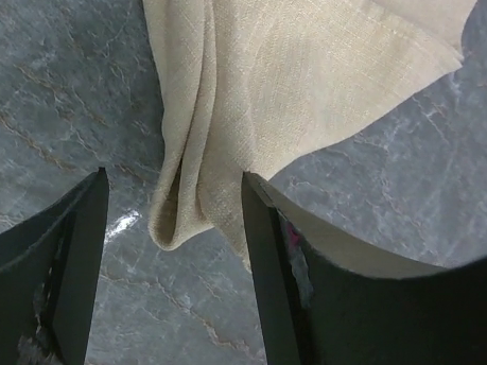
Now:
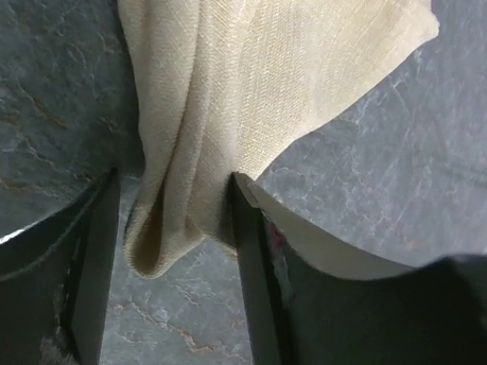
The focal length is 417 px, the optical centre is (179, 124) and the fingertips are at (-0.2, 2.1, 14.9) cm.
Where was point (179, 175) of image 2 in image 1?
[189, 162]
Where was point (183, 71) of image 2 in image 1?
[191, 83]
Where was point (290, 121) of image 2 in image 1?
[295, 132]
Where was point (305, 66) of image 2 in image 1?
[311, 87]
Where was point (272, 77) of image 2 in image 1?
[279, 96]
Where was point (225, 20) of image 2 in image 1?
[231, 47]
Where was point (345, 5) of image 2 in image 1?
[355, 38]
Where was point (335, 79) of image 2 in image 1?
[347, 102]
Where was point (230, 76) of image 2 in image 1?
[240, 92]
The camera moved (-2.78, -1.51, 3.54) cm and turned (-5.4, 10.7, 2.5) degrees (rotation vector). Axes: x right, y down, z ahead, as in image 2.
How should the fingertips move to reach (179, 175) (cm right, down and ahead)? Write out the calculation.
Same point in image 1: (189, 162)
Lens distortion: small
Corrected for the turn = (189, 162) rotated by (5.4, -10.7, -2.5) degrees = (111, 124)
Parallax in x = 111 - 179 = -68 px
Pixels from centre = 111 - 179 = -68 px
Depth = (focal length * move right - pixels from centre * move ahead) / parallax = (417 * (-2.78) - (-68) * 3.54) / (-68) = (-1159.26 - (-240.72)) / (-68) = -918.54 / (-68) = 13.5 cm
Right of the camera = (x - centre x) * depth / focal length = (179 - 179) * 13.5 / 417 = 0.0 cm
Down from the camera = (y - centre y) * depth / focal length = (175 - 124) * 13.5 / 417 = 1.7 cm
Offset = (right, down, depth) - fingertips = (0.0, 1.7, 13.5) - (-0.2, 2.1, 14.9) = (0.2, -0.4, -1.4) cm
Would closing now pinch that exact spot? maybe
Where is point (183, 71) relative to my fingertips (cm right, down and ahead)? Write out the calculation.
Same point in image 1: (191, 83)
Lens distortion: small
Corrected for the turn = (191, 83) rotated by (5.4, -10.7, -2.5) degrees = (109, 43)
Parallax in x = 109 - 183 = -74 px
Pixels from centre = 109 - 179 = -70 px
Depth = (focal length * move right - pixels from centre * move ahead) / parallax = (417 * (-2.78) - (-70) * 3.54) / (-74) = (-1159.26 - (-247.8)) / (-74) = -911.46 / (-74) = 12.3 cm
Right of the camera = (x - centre x) * depth / focal length = (183 - 179) * 12.3 / 417 = 0.1 cm
Down from the camera = (y - centre y) * depth / focal length = (71 - 124) * 12.3 / 417 = -1.6 cm
Offset = (right, down, depth) - fingertips = (0.1, -1.6, 12.3) - (-0.2, 2.1, 14.9) = (0.3, -3.7, -2.6) cm
Would closing now pinch that exact spot? no
